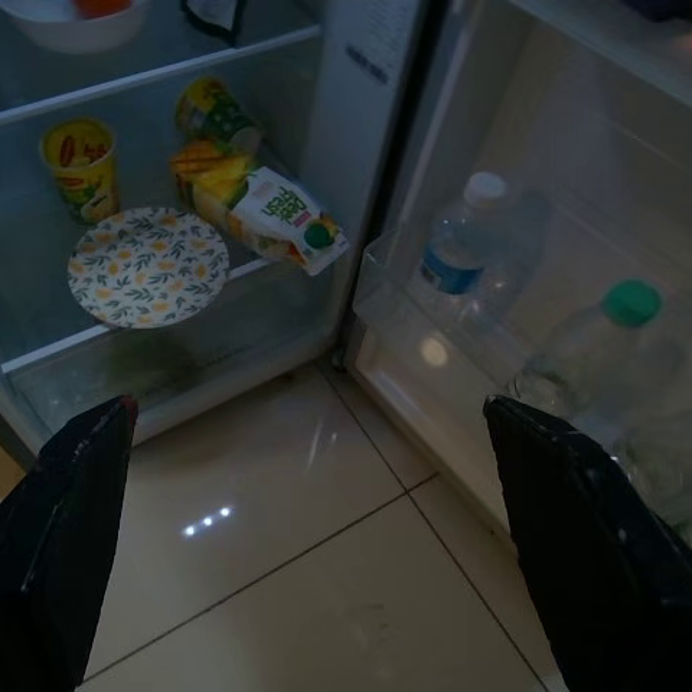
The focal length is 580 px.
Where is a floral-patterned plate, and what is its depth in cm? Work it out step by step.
Pixel: (149, 267)
Opposite edges: (69, 274), (228, 262)
Span in pixels = √((228 - 69)² + (274 - 262)²) = 159 px
Physical span ≈ 14.9 cm
Distance = focal length · physical span / span in pixels = 580 · 14.9 / 159 = 54.4 cm
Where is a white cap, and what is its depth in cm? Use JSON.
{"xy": [486, 188], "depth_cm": 41.4}
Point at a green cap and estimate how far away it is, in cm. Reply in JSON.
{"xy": [632, 303], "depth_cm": 37.7}
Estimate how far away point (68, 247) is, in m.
0.574
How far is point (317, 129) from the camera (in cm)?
54.5
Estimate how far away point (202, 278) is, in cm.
53.7
